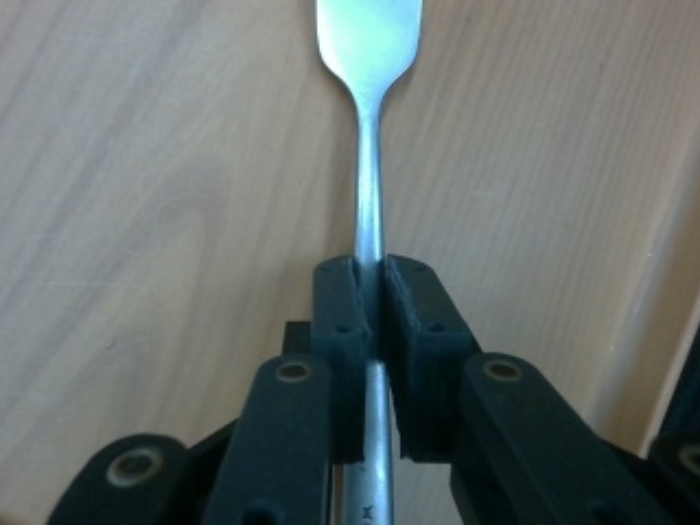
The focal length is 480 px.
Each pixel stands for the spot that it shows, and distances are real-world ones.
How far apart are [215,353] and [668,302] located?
117 millimetres

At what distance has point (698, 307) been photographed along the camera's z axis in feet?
0.402

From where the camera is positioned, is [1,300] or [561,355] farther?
[561,355]

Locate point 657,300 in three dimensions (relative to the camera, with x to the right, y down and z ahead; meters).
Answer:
(0.082, 0.010, 0.129)

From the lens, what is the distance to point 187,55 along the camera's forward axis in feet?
0.348

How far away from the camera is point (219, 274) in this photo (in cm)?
10.8

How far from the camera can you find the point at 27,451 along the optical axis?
0.100m

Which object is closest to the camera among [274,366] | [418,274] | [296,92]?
[274,366]

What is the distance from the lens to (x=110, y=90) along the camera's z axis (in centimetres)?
10.3

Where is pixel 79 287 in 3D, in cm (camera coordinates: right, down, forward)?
(-5.9, 0.6, 10.2)

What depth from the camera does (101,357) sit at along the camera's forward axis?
103 millimetres

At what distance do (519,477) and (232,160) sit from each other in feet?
0.283

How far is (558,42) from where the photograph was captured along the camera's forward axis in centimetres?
12.5

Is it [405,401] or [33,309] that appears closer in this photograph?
[405,401]

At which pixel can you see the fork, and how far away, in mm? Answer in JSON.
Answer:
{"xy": [368, 66], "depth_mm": 96}

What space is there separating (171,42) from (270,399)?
0.282 ft

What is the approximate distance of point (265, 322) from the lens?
4.34 inches

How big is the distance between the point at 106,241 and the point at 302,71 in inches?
2.35
